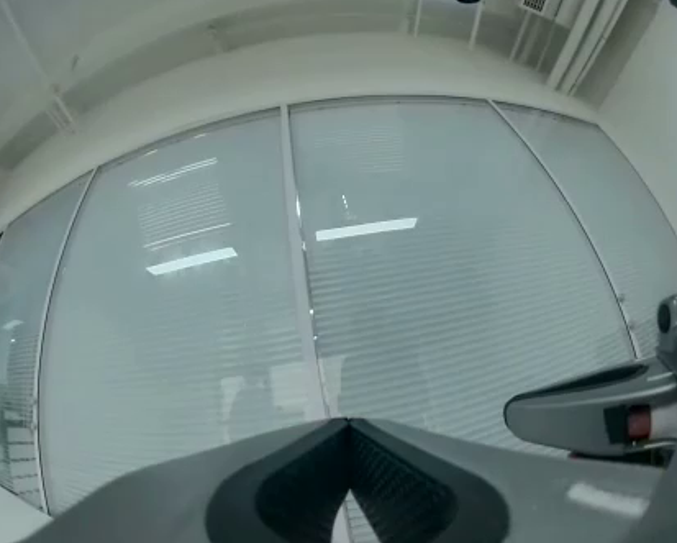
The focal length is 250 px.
3D dist the spot at pixel (x=508, y=241) to the spot at pixel (x=315, y=328) - 63.4 cm.
the spot at pixel (x=315, y=328) camera range - 57.8 cm.
the spot at pixel (x=390, y=263) distance from viewpoint - 65.0 cm.
depth at the spot at pixel (x=463, y=182) - 78.2 cm.
depth of the spot at pixel (x=508, y=241) - 67.5 cm.
the spot at pixel (x=390, y=263) / the spot at pixel (x=141, y=383) distance - 74.6 cm.
the spot at pixel (x=141, y=383) z distance from camera - 51.6 cm.
